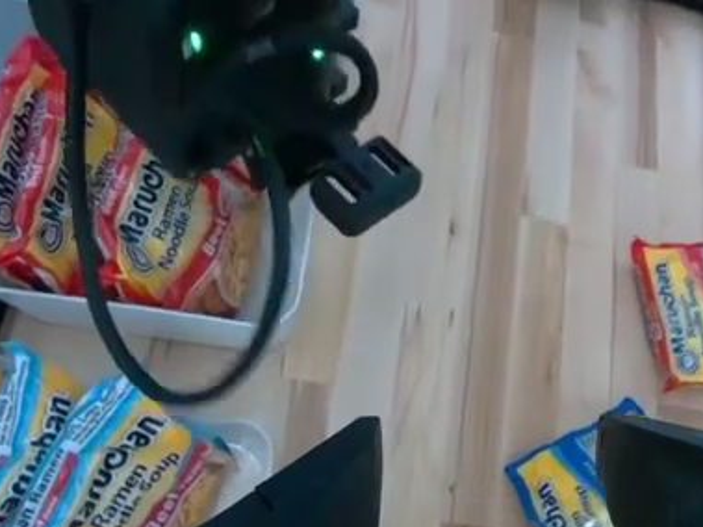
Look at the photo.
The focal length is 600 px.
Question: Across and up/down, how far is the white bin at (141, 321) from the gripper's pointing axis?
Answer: left by 7.9 inches / down by 2.6 inches

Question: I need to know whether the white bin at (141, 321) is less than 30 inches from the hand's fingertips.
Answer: yes

